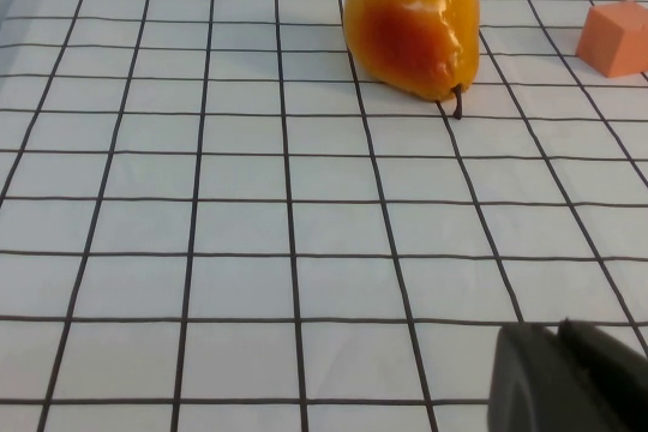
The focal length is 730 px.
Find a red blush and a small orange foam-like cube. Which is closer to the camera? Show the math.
Red blush: at (413, 21), depth ≈ 42.6 cm
Small orange foam-like cube: at (617, 37), depth ≈ 47.9 cm
Compare the depths: 42.6 < 47.9
Closer: red blush
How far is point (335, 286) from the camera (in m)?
0.340
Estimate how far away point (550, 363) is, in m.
0.098
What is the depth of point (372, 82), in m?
0.480
